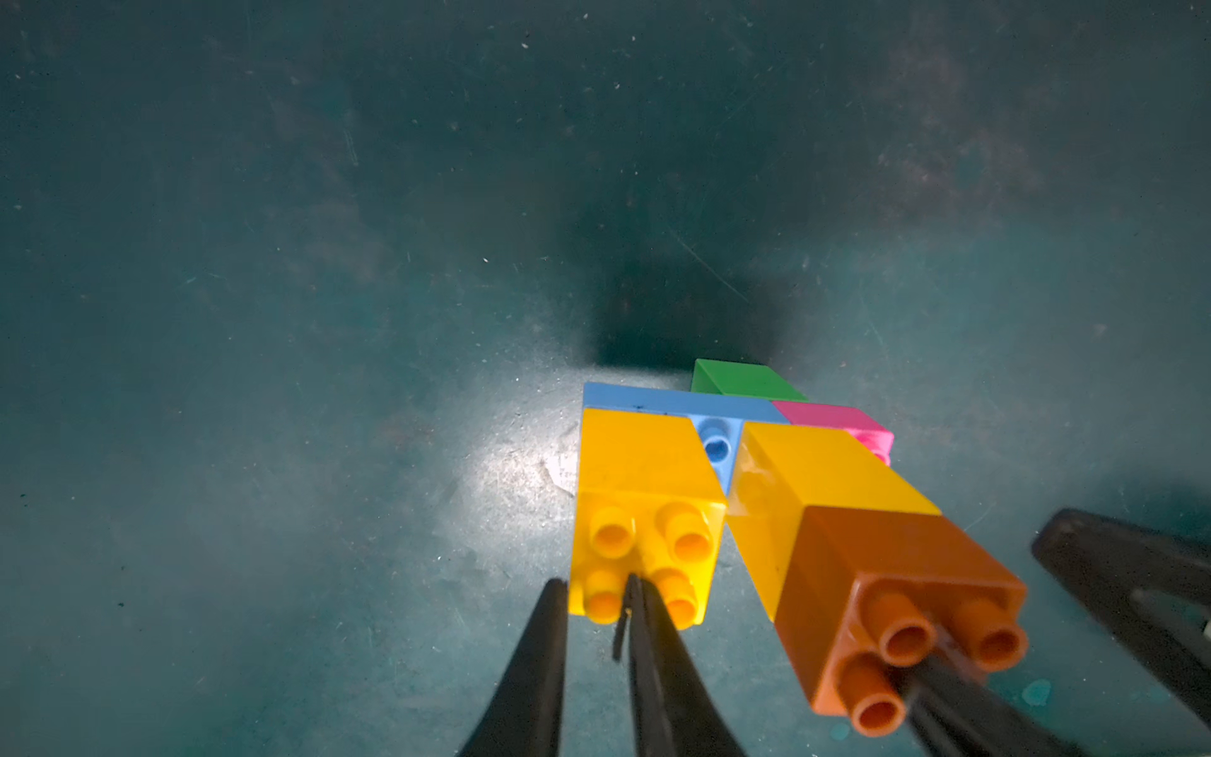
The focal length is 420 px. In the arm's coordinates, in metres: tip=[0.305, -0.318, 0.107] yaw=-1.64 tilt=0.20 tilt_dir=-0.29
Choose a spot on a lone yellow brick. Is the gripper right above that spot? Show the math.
Lone yellow brick: at (639, 472)
Where the gripper would land: (600, 610)
Offset right in the image: about 0.009 m
Offset up in the image: about 0.026 m
Image right, in the arm's axes = (cos(yaw), sin(yaw)) = (cos(-1.64), sin(-1.64)) = (-0.069, -0.998)
Image up, in the arm's axes = (-sin(yaw), cos(yaw)) = (0.998, -0.069)
Move = offset right * image right + offset up * image up = 0.009 * (-0.069, -0.998) + 0.026 * (0.998, -0.069) = (0.025, -0.011) m
New position = tip + move = (0.305, -0.318) + (0.025, -0.011) = (0.330, -0.329) m
Length of the move = sqrt(0.025^2 + (-0.011)^2) = 0.027 m
Lined up (within 0.02 m)? 0.027 >= 0.02, so no
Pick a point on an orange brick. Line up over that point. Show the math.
Orange brick: at (898, 571)
Where the gripper would land: (600, 610)
Offset right in the image: about 0.051 m
Offset up in the image: about 0.023 m
Image right, in the arm's axes = (cos(yaw), sin(yaw)) = (cos(-1.64), sin(-1.64)) = (-0.069, -0.998)
Image up, in the arm's axes = (-sin(yaw), cos(yaw)) = (0.998, -0.069)
Move = offset right * image right + offset up * image up = 0.051 * (-0.069, -0.998) + 0.023 * (0.998, -0.069) = (0.019, -0.052) m
New position = tip + move = (0.305, -0.318) + (0.019, -0.052) = (0.324, -0.370) m
Length of the move = sqrt(0.019^2 + (-0.052)^2) = 0.055 m
Lined up before the move (within 0.02 m)? 0.055 >= 0.02, so no
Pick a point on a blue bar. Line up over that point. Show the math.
Blue bar: at (655, 397)
Where the gripper would land: (600, 610)
Offset right in the image: about 0.019 m
Offset up in the image: about 0.029 m
Image right, in the arm's axes = (cos(yaw), sin(yaw)) = (cos(-1.64), sin(-1.64)) = (-0.069, -0.998)
Image up, in the arm's axes = (-sin(yaw), cos(yaw)) = (0.998, -0.069)
Move = offset right * image right + offset up * image up = 0.019 * (-0.069, -0.998) + 0.029 * (0.998, -0.069) = (0.028, -0.021) m
New position = tip + move = (0.305, -0.318) + (0.028, -0.021) = (0.333, -0.339) m
Length of the move = sqrt(0.028^2 + (-0.021)^2) = 0.035 m
Lined up before the move (within 0.02 m)? 0.035 >= 0.02, so no
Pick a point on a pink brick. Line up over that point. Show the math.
Pink brick: at (832, 419)
Where the gripper would land: (600, 610)
Offset right in the image: about 0.073 m
Offset up in the image: about 0.025 m
Image right, in the arm's axes = (cos(yaw), sin(yaw)) = (cos(-1.64), sin(-1.64)) = (-0.069, -0.998)
Image up, in the arm's axes = (-sin(yaw), cos(yaw)) = (0.998, -0.069)
Move = offset right * image right + offset up * image up = 0.073 * (-0.069, -0.998) + 0.025 * (0.998, -0.069) = (0.020, -0.075) m
New position = tip + move = (0.305, -0.318) + (0.020, -0.075) = (0.325, -0.393) m
Length of the move = sqrt(0.020^2 + (-0.075)^2) = 0.078 m
Lined up before the move (within 0.02 m)? 0.078 >= 0.02, so no
